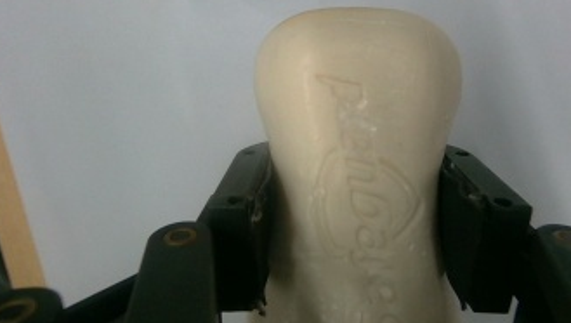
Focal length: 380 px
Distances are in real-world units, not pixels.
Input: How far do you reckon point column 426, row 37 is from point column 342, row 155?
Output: 30 mm
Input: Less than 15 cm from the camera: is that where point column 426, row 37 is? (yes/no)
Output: Yes
